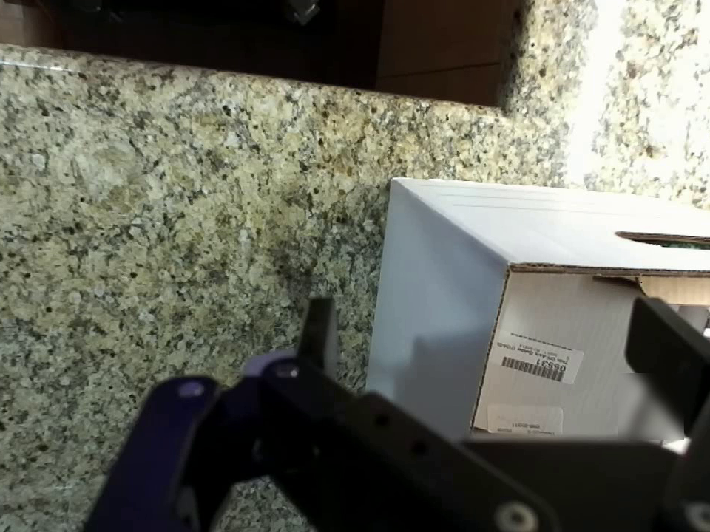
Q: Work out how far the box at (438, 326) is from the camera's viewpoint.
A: 0.353 metres
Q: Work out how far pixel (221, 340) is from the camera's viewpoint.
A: 0.517 metres
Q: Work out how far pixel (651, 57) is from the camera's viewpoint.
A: 0.531 metres
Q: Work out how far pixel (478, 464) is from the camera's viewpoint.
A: 0.077 metres
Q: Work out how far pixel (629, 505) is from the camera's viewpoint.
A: 0.079 metres
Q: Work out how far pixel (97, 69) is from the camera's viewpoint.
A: 0.438 metres
